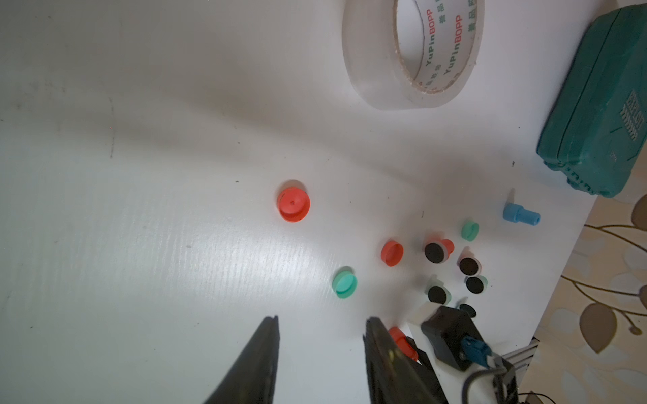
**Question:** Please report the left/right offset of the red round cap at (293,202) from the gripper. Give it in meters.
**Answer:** Looks like 0.024 m to the left.

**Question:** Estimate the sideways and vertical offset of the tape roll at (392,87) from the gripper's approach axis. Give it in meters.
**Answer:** The gripper should go 0.048 m to the right and 0.083 m up.

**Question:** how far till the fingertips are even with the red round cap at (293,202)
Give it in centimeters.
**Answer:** I'd say 10.2 cm.

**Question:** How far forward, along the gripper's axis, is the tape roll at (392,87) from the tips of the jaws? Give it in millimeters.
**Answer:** Roughly 109 mm.

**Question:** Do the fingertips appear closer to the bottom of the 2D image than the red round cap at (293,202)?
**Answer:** Yes.

